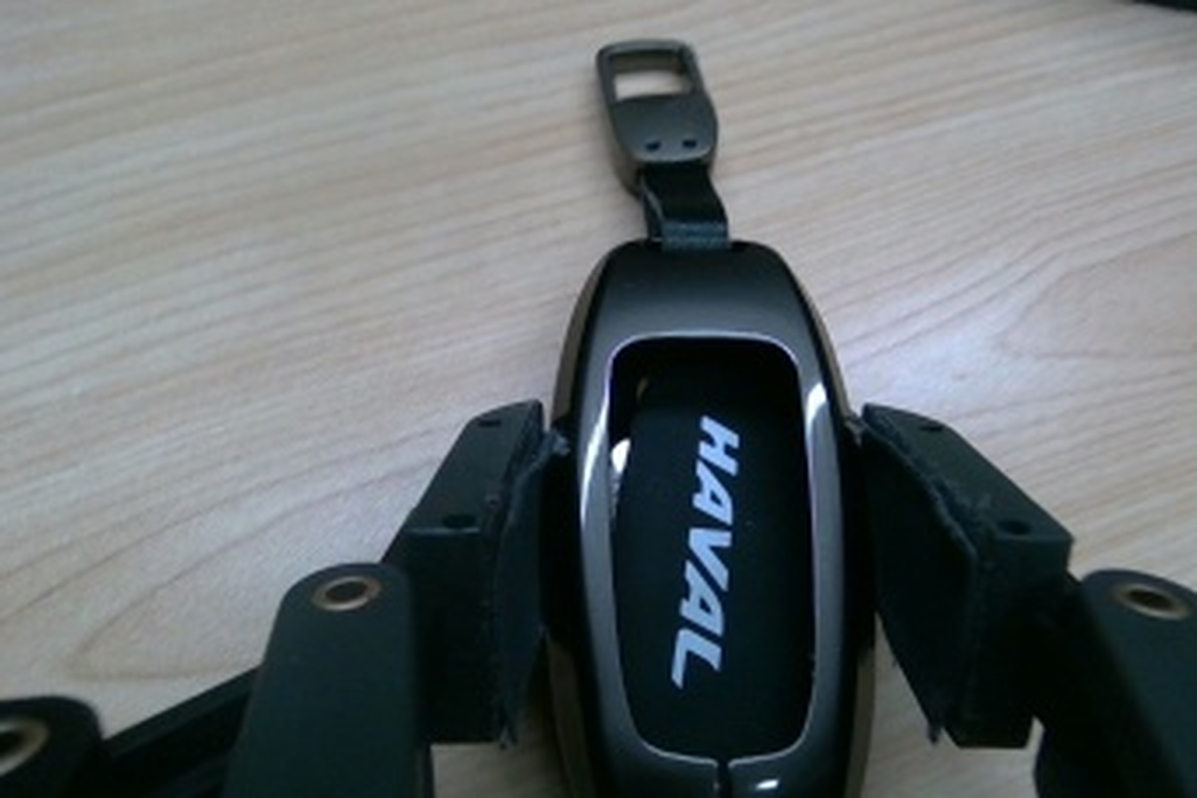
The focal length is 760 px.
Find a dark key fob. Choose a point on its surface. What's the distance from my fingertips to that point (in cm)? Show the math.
Where the fingertips would meet: at (695, 470), depth: about 11.4 cm
Dark key fob: at (708, 579), depth: about 8.3 cm
Forward = object depth - fingertip depth = 8.3 - 11.4 = -3.1 cm
Right of the fingertips: about -0.1 cm
Down from the fingertips: about 1.0 cm
Straight-line distance = sqrt(forward^2 + right^2 + down^2) = sqrt((-3.1)^2 + (-0.1)^2 + 1.0^2) = 3.3 cm
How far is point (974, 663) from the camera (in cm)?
6.8
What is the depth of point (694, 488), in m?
0.09
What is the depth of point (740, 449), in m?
0.09
